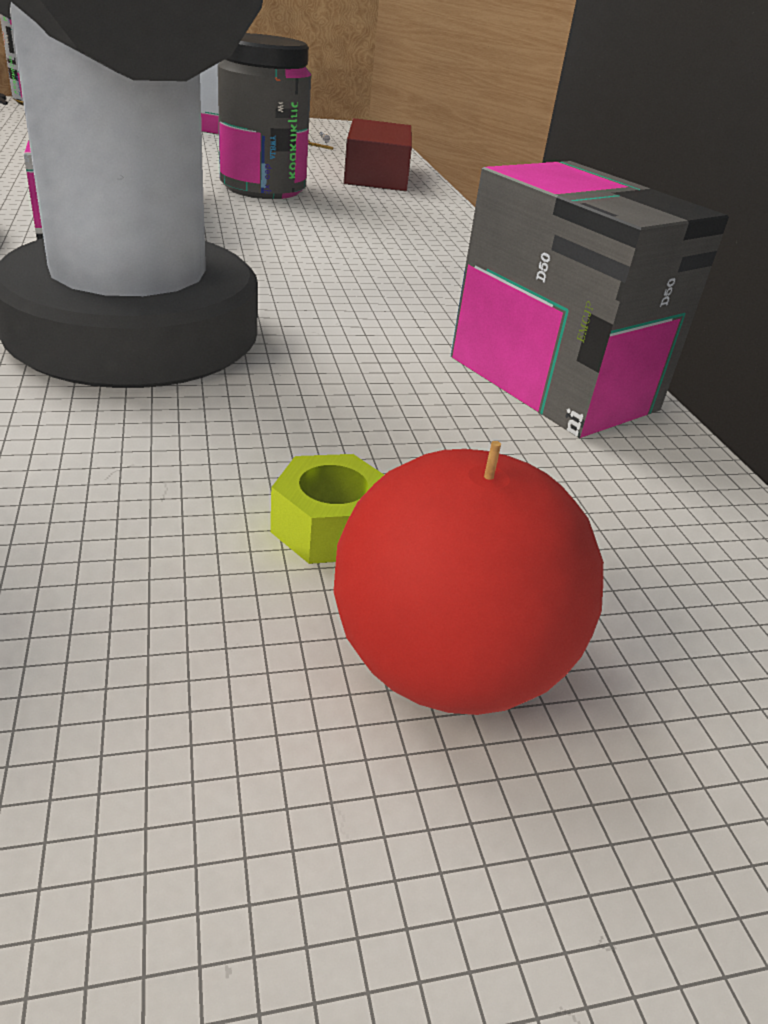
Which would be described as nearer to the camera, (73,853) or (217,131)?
(73,853)

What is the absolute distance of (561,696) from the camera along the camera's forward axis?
0.24m

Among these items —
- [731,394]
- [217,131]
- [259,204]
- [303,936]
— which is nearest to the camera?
[303,936]

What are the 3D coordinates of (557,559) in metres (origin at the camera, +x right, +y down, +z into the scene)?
(0.043, 0.012, 0.193)

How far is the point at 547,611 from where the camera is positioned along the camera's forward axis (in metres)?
0.19

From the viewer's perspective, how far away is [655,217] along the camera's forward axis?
32.6 centimetres

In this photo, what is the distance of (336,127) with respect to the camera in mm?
888

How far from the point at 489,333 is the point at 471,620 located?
24.0 cm

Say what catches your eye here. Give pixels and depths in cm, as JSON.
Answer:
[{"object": "nut", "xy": [313, 518], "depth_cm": 26.3}, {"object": "box", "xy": [581, 290], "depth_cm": 34.2}]

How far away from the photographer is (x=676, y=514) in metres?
0.33

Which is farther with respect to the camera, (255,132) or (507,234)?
(255,132)

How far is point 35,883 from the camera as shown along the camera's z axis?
6.96 inches

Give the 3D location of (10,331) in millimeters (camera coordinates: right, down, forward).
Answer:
(-169, -82, 357)

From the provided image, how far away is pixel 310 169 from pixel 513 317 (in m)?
0.43

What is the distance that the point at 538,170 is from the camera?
1.226 feet

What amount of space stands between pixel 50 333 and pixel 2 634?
0.529 feet

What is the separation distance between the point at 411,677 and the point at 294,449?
0.519 ft

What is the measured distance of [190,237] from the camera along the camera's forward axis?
36.5cm
